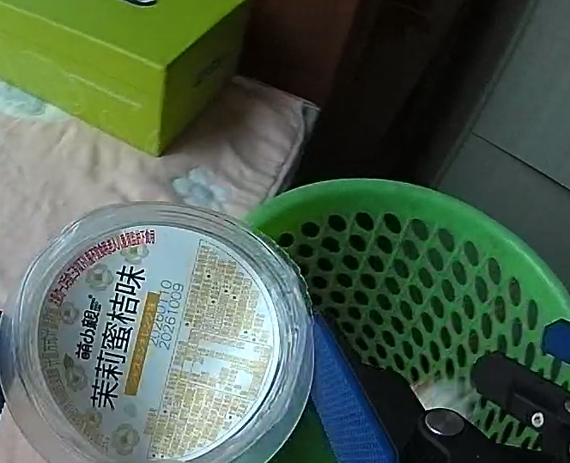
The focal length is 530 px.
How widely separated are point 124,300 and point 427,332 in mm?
381

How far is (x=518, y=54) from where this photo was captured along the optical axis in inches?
24.76

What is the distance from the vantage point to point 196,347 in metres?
0.118

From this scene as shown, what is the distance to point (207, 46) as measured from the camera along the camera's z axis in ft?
1.255

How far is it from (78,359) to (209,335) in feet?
0.099

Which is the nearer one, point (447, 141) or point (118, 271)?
point (118, 271)

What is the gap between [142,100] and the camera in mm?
361

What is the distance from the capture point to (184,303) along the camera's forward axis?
0.120m

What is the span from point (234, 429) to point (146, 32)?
31.7cm

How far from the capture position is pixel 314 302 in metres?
0.444

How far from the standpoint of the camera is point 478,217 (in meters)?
0.388

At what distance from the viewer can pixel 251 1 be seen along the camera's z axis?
0.421m

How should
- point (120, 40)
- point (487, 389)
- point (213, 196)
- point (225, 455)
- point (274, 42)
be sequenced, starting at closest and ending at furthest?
point (225, 455) < point (487, 389) < point (120, 40) < point (213, 196) < point (274, 42)

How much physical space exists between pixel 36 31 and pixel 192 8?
4.91 inches

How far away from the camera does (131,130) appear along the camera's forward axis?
0.388 m

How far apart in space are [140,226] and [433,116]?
78.9cm

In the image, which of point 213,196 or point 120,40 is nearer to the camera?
point 120,40

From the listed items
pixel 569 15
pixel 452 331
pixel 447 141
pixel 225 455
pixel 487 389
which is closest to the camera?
pixel 225 455

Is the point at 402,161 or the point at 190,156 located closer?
the point at 190,156

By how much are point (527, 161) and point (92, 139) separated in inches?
24.23

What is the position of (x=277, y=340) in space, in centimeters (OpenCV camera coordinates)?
(-0.1, 2.5, 11.9)

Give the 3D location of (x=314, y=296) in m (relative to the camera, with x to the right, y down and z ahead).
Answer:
(0.025, 0.054, 0.438)

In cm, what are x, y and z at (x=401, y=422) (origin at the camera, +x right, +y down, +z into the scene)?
(2.1, 3.2, 8.5)
